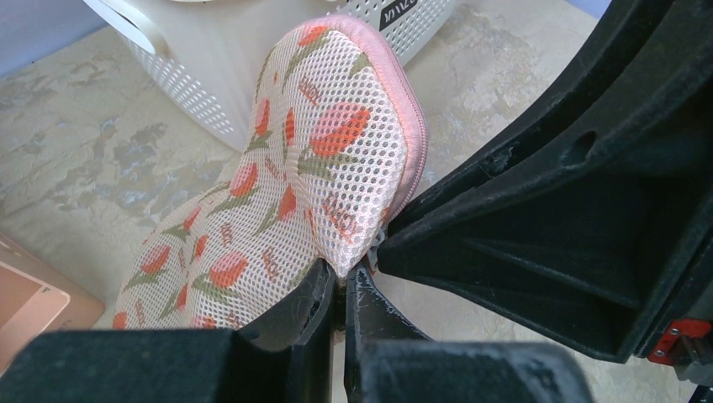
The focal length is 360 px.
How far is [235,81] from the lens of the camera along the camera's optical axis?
0.818 feet

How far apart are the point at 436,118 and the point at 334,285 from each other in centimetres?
31.6

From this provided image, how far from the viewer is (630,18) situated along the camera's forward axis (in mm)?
85

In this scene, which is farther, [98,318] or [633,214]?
[98,318]

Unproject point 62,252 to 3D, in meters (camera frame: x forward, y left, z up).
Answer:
(0.324, 0.271, -0.043)

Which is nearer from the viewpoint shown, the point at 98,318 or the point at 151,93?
the point at 98,318

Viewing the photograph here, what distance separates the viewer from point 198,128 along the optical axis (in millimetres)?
384

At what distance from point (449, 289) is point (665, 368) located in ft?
0.958

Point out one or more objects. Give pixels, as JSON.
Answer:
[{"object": "laundry bag", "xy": [286, 176]}]

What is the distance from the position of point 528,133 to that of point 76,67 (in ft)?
1.681

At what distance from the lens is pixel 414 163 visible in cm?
13.0

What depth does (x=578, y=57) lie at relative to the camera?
0.103 meters

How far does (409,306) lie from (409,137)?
0.696 ft

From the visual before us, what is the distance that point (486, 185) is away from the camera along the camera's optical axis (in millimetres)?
104

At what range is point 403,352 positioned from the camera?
3.2 cm

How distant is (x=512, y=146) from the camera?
11.0cm

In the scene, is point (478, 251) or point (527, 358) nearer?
point (527, 358)

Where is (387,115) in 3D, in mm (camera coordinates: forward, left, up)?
(134, -9, 33)
